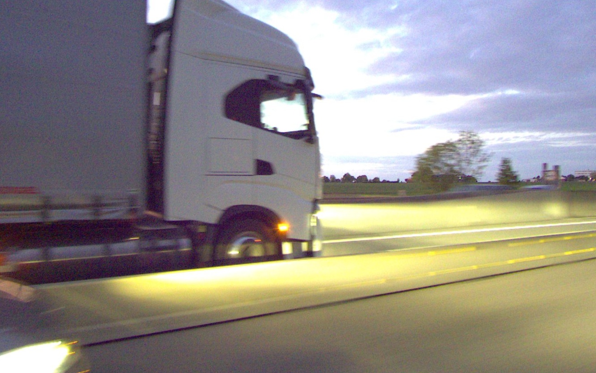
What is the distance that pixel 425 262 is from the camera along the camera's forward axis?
252 inches

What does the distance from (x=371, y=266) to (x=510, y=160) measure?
6047cm

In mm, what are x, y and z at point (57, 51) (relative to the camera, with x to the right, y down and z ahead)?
(-2599, -1402, 4537)

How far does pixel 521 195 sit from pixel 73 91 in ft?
56.4

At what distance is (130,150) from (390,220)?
9.43 meters

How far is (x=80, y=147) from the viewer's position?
4.64 meters

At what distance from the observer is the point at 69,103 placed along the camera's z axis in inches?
180

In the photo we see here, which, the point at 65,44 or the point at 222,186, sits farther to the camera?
the point at 222,186

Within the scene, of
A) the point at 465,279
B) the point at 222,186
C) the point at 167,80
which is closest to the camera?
the point at 167,80

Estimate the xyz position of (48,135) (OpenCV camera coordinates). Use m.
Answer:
(-2.64, -0.52, 4.45)

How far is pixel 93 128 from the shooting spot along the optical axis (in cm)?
472

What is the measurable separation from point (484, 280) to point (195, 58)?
5237 millimetres

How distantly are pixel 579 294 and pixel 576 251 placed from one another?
10.5 ft

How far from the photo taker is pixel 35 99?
437 centimetres

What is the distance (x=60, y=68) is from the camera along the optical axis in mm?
4527

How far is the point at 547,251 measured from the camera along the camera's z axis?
332 inches

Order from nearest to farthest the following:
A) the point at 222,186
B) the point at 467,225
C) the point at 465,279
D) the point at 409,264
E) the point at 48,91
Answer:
the point at 48,91 → the point at 222,186 → the point at 409,264 → the point at 465,279 → the point at 467,225

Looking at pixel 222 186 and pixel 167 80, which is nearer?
pixel 167 80

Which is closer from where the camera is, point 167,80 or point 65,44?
point 65,44

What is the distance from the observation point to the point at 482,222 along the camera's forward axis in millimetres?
15599

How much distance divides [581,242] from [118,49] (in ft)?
29.7

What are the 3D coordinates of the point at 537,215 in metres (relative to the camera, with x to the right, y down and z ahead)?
(9.33, 1.09, 18.10)

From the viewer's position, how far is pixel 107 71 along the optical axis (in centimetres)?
482
